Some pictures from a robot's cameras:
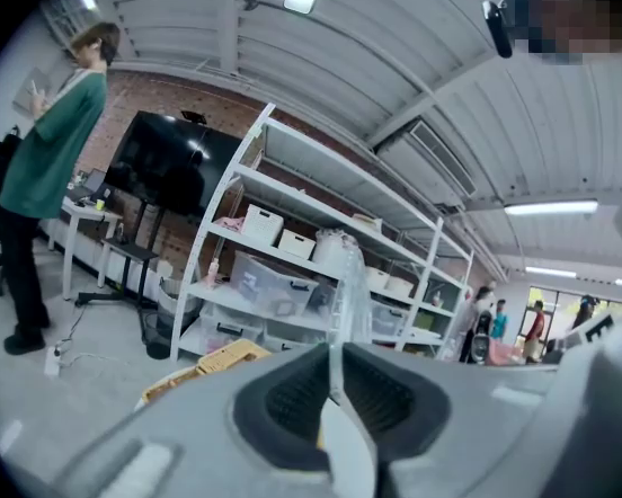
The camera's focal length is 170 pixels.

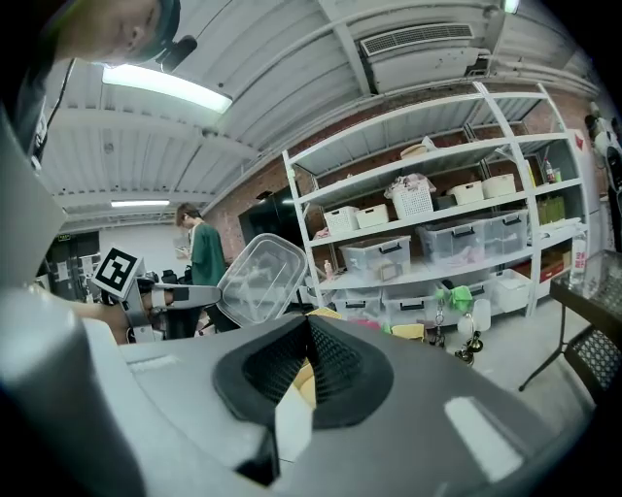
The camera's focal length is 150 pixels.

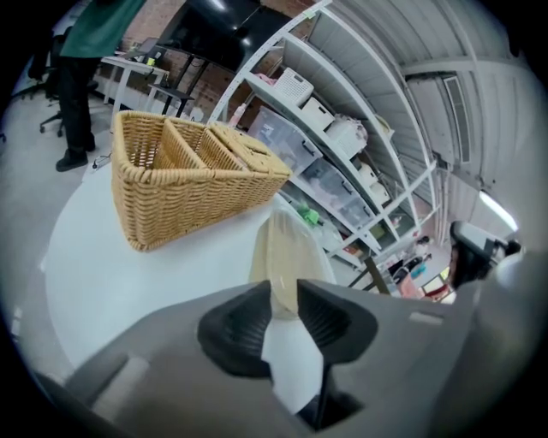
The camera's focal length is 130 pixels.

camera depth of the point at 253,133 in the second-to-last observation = 1.84 m.
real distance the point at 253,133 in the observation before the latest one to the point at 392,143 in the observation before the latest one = 1.91 m.
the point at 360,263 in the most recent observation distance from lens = 2.22 m.
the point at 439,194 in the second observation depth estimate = 1.18 m.
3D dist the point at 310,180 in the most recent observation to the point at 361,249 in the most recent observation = 1.83 m.
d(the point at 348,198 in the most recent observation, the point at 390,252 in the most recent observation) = 1.96 m.
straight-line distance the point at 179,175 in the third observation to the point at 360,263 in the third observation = 2.85 m.
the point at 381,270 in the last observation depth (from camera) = 0.77 m.
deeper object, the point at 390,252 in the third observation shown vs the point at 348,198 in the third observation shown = The point at 390,252 in the third observation shown.
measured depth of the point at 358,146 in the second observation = 1.27 m.
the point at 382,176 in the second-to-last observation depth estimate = 1.06 m.
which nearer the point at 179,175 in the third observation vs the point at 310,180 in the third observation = The point at 179,175 in the third observation.
